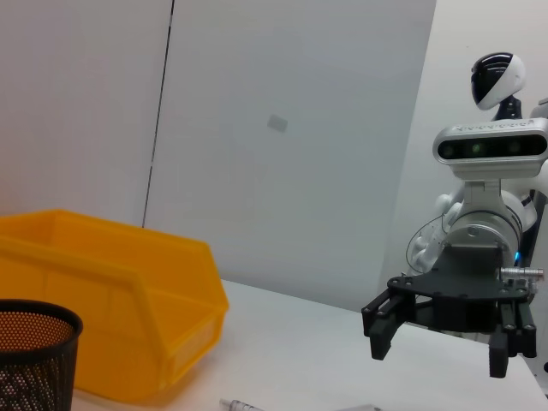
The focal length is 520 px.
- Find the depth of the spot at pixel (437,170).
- It's roughly 92in from the lens.
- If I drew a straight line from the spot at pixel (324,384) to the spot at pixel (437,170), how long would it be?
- Estimated: 77in.
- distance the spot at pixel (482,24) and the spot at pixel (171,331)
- Approximately 89in.
